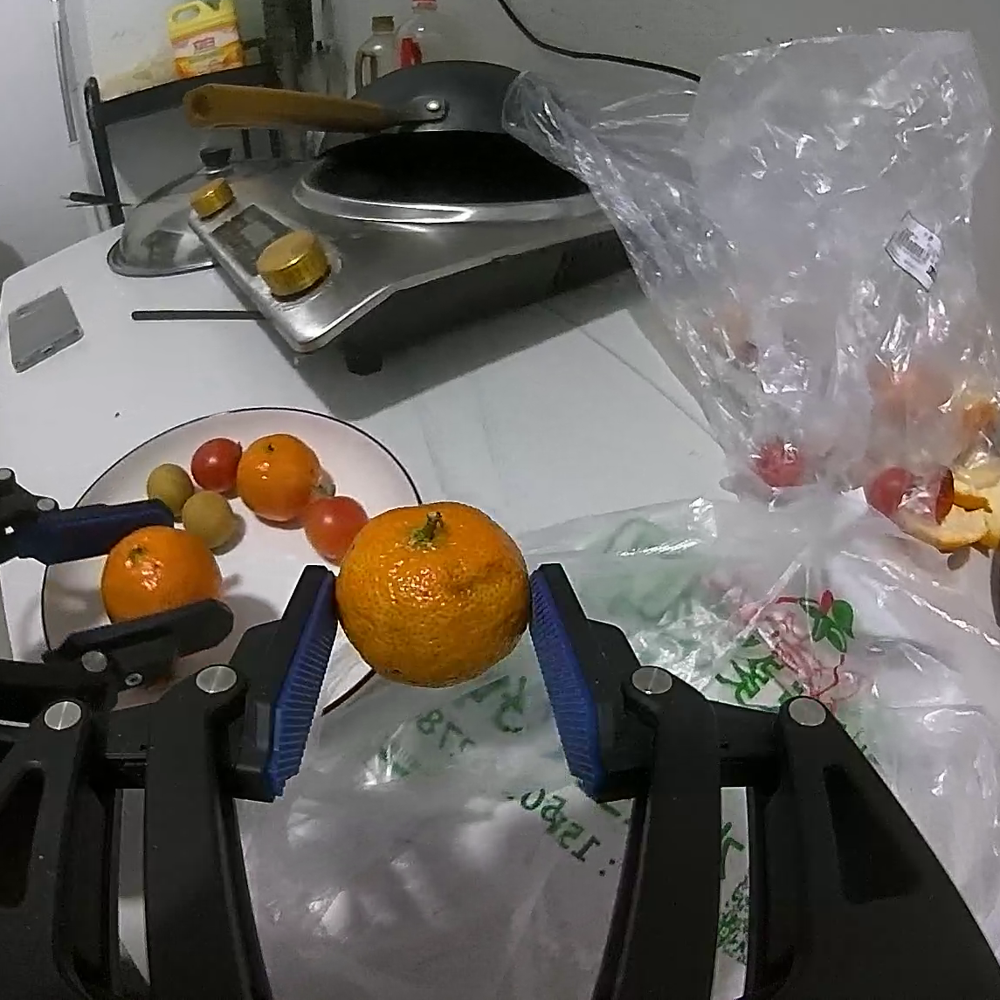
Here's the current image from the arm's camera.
**0.03 meters wide hole, the orange at x=431, y=583 pass or not
True or false?**
false

**Which object, the phone at x=44, y=323 or the orange at x=431, y=583, has more distance to the camera? Tell me briefly.**
The phone sits farther back.

**What's the straight distance from the phone at x=44, y=323 over to the orange at x=431, y=583? Round it. Tell me briefly.**
0.54 meters or so.

